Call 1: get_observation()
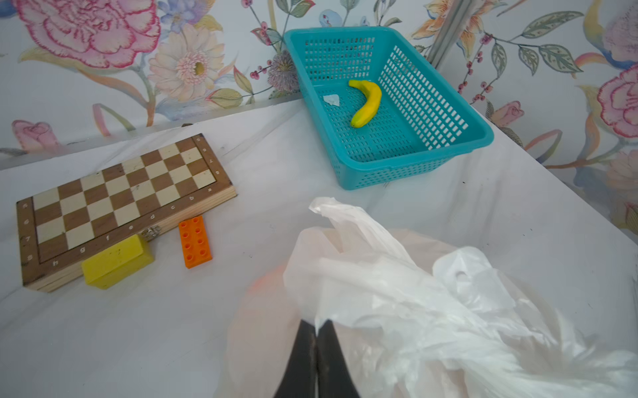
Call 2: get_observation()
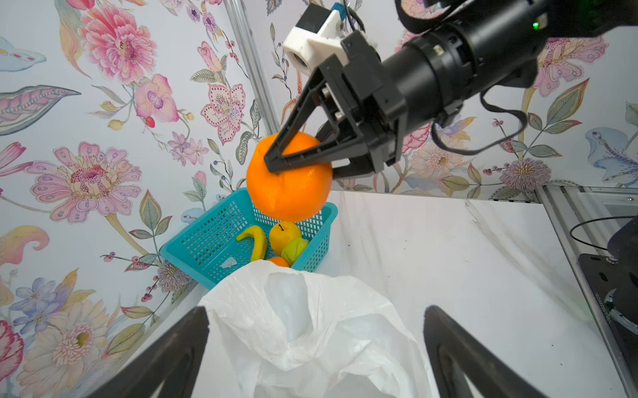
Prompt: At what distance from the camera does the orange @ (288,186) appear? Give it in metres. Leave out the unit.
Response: 0.186

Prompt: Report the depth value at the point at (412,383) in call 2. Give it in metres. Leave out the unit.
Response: 0.226

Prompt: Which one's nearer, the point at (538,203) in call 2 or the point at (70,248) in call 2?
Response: point at (70,248) in call 2

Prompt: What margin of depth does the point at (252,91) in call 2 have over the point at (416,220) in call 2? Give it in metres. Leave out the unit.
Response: 0.186

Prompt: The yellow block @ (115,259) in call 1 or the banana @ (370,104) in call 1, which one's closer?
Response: yellow block

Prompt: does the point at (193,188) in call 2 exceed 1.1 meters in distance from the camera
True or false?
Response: False.

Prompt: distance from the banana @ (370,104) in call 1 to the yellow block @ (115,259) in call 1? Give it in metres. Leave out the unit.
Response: 0.475

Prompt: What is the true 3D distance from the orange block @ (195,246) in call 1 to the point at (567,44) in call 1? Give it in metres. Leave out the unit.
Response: 0.764

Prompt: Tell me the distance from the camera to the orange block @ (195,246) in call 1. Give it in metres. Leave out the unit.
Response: 0.305

